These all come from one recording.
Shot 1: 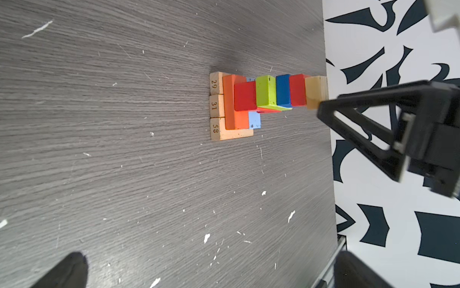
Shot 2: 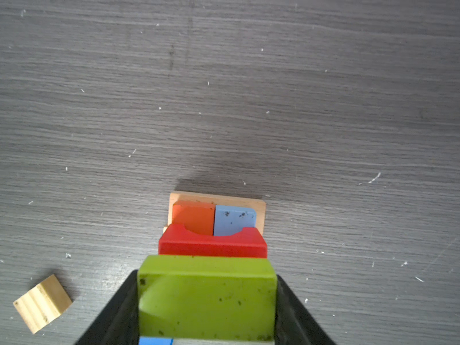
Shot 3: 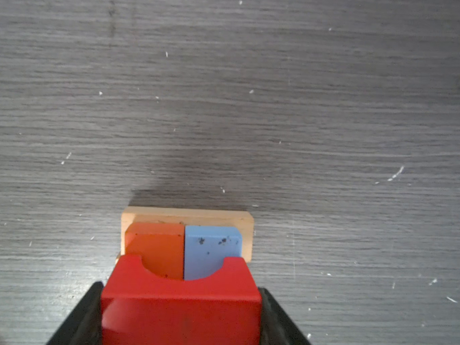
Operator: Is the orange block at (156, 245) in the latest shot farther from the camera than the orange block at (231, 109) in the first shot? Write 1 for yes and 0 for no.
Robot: 0
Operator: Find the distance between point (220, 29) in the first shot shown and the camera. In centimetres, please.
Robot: 31.4 centimeters.
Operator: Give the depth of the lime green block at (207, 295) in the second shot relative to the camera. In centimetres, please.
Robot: 8.0 centimeters.
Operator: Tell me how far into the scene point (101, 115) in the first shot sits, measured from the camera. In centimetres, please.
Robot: 19.1 centimeters.
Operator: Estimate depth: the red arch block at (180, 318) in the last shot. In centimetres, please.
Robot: 7.7 centimeters.
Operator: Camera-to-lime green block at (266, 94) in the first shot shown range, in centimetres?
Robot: 26.3 centimeters.
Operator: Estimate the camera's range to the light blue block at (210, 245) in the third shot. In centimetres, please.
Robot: 11.0 centimeters.
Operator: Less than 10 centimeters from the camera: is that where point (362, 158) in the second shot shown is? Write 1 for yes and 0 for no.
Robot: 0
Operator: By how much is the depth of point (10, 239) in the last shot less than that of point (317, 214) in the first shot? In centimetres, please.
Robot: 47.2 centimeters.
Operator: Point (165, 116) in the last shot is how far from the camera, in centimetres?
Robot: 12.8 centimeters.
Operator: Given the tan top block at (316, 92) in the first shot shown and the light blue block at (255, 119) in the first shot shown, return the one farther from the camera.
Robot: The light blue block.
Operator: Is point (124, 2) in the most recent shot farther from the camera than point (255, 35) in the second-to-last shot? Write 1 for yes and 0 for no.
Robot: 0
